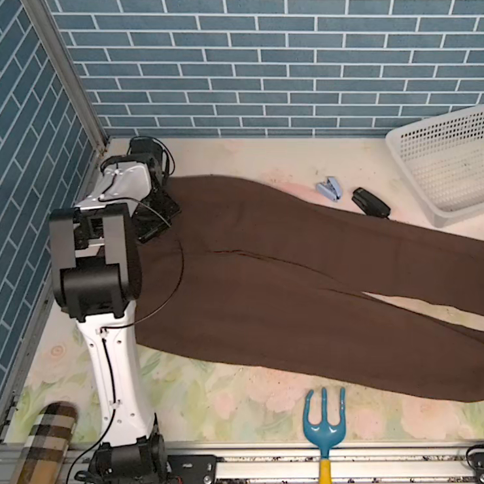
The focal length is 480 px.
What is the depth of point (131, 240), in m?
0.615
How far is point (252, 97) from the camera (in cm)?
117.1
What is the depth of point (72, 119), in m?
1.154
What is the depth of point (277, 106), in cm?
119.9
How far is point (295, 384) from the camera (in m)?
0.853
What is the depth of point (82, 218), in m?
0.619
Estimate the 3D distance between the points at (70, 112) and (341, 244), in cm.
71.0
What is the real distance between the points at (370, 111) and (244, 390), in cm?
70.4
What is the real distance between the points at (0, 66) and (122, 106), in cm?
33.2
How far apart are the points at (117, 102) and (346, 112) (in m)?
0.565
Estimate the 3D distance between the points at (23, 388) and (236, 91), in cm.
73.7
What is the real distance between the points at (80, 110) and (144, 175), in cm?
51.9
